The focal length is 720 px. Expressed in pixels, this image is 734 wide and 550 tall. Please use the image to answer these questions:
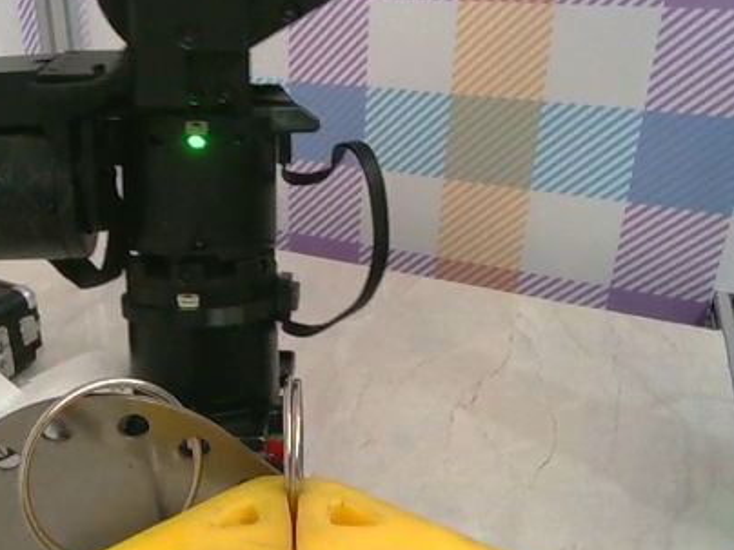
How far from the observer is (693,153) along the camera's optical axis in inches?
26.22

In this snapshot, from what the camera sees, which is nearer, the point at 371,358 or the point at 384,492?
the point at 384,492

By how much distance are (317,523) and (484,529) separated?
1.192 ft

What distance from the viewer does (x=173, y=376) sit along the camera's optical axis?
0.796 feet

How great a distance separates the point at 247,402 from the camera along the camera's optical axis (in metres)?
0.25

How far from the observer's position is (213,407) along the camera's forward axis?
9.71 inches

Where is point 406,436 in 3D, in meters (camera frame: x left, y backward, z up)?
(-0.025, -0.485, -0.108)

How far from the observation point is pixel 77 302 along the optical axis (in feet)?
2.05

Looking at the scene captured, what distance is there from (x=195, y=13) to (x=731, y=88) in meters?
0.57

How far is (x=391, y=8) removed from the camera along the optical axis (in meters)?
0.70

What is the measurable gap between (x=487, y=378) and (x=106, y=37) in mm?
596

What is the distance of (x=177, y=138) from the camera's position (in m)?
0.22

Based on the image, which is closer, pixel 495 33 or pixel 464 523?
pixel 464 523

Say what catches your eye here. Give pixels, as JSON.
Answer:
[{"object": "keyring", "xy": [102, 465]}]

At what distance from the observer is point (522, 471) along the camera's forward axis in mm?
463

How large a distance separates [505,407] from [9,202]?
390 millimetres

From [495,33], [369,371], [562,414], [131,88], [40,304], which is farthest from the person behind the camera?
[495,33]

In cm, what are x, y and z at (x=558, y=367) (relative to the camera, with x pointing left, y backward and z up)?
(-14.7, -57.5, -7.2)
